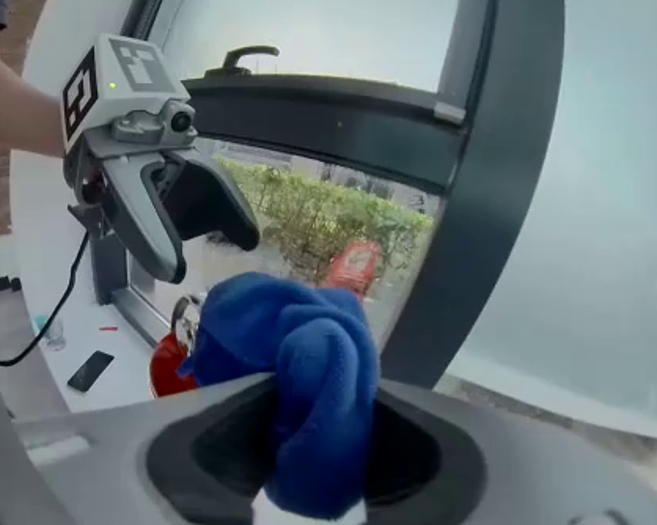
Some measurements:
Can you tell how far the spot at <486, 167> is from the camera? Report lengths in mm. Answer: 186 mm.
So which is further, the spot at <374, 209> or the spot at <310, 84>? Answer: The spot at <374, 209>.
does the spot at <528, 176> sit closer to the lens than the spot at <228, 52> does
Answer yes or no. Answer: Yes.
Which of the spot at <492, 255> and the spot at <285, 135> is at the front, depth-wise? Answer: The spot at <492, 255>.
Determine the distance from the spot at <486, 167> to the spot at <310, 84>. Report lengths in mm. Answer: 234 mm.
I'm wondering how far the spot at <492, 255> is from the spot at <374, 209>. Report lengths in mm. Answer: 214 mm.
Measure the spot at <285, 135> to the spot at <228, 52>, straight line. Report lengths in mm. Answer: 266 mm.
